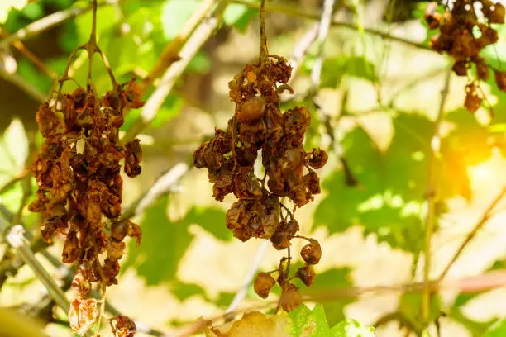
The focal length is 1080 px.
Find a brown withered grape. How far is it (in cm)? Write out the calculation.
Pixel: (276, 166)
Edges: (261, 49), (286, 310)
Apparent size = √((286 − 261)² + (310 − 49)²) = 262 px
Real size ≈ 11.3 cm
Distance from the camera = focal length × real size ÷ apparent size = 1080 × 11.3 ÷ 262 = 46.6 cm
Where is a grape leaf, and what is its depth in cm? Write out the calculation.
Pixel: (394, 181)
Edges: (317, 225), (477, 126)
Apparent size = √((477 − 317)² + (225 − 126)²) = 188 px
Real size ≈ 14.3 cm
Distance from the camera = focal length × real size ÷ apparent size = 1080 × 14.3 ÷ 188 = 82.1 cm
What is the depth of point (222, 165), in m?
0.474
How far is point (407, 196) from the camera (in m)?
0.798
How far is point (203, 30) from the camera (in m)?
0.610
